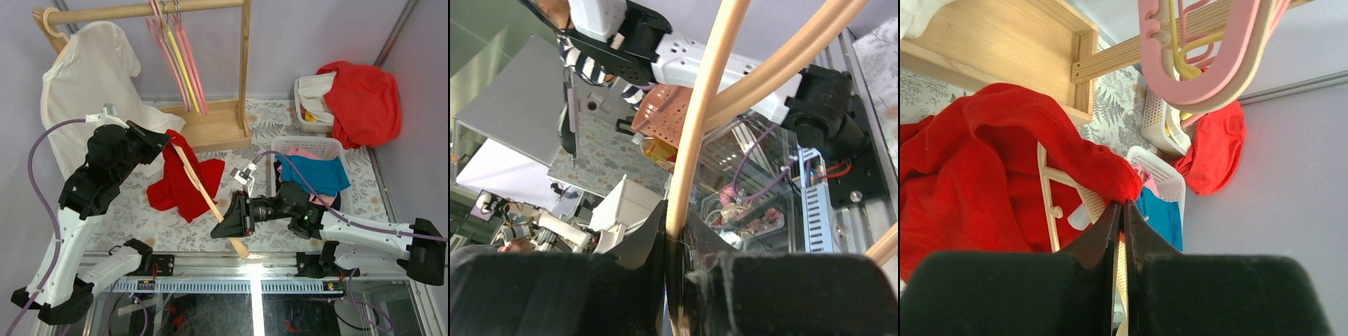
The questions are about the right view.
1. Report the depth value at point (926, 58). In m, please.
around 0.362 m
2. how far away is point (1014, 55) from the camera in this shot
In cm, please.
around 51.1 cm
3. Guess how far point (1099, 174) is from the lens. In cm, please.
around 14.7 cm
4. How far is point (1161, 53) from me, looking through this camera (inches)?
around 8.4 in
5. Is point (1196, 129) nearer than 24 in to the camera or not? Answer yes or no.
no
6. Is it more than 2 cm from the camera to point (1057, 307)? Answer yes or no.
yes
